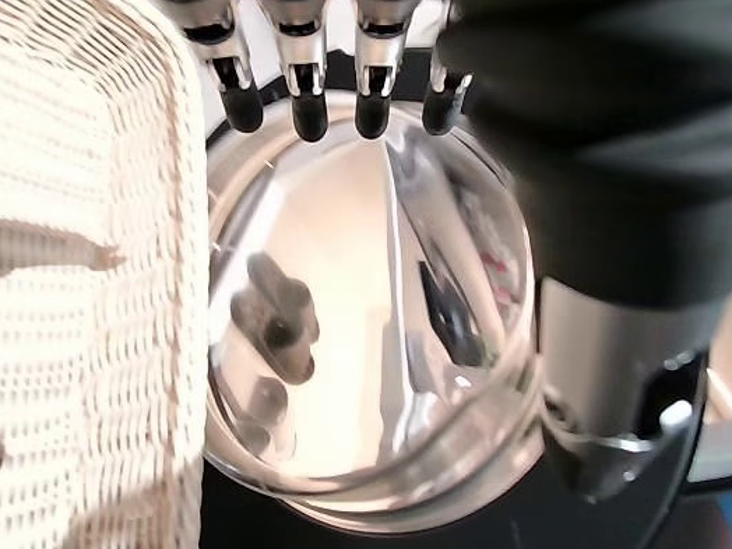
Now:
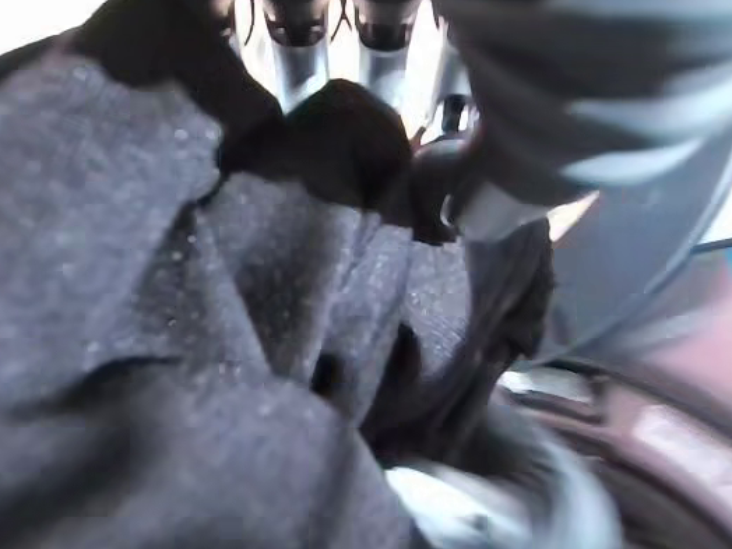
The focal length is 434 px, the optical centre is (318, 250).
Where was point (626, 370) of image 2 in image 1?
out of view
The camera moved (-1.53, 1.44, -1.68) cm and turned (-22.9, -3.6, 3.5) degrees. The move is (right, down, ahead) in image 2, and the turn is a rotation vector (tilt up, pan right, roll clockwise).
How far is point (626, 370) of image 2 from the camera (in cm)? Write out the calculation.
Same point in image 1: out of view, so can't triangulate
Estimated depth: about 28.1 cm
